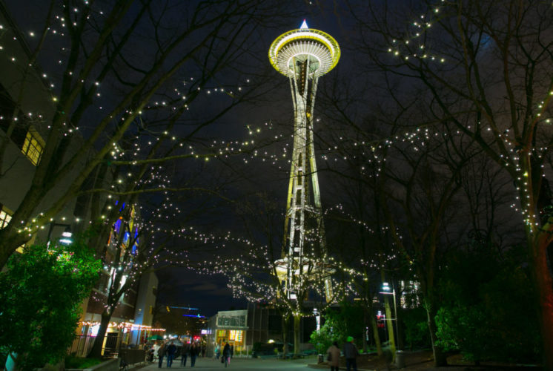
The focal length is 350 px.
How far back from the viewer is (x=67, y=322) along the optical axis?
6.38 meters

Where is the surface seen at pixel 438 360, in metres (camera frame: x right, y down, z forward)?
(5.36, 5.78, 11.71)

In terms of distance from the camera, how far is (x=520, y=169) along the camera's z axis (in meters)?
8.17

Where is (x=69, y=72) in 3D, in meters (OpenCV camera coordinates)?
(-3.59, -1.96, 6.13)

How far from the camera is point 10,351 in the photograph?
5.67 m

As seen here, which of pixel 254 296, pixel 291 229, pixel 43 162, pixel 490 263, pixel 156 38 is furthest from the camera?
pixel 291 229

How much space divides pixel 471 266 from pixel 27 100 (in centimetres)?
1590

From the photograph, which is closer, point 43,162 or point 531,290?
point 43,162

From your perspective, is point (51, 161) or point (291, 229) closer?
point (51, 161)

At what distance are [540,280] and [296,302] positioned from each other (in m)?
17.5

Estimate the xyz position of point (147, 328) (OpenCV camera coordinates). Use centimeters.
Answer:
(-1556, 1716, 4253)

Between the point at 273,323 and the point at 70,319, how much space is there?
31.5 meters

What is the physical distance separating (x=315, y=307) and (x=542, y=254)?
2623 centimetres

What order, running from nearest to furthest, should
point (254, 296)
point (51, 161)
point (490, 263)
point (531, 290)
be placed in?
point (51, 161) → point (531, 290) → point (490, 263) → point (254, 296)

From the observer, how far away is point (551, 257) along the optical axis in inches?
485

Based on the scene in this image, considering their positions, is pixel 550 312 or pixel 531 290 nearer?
pixel 550 312

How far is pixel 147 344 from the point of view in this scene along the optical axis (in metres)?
30.9

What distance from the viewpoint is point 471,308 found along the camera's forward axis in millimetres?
10688

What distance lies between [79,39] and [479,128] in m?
9.22

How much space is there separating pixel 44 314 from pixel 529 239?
977cm

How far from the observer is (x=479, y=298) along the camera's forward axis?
11.8m

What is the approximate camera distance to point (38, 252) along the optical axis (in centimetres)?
624

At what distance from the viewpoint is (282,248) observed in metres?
23.3
